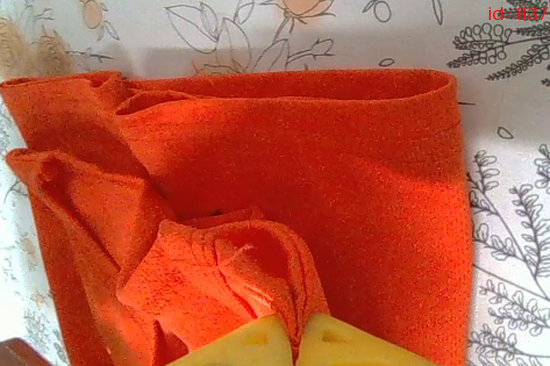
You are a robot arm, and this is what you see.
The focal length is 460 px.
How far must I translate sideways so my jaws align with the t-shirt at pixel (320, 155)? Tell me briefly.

Around 0.009 m to the right.

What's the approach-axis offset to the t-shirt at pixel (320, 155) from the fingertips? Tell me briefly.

The t-shirt at pixel (320, 155): 0.054 m.

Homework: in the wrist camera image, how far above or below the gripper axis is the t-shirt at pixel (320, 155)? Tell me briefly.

Should be 0.018 m up.

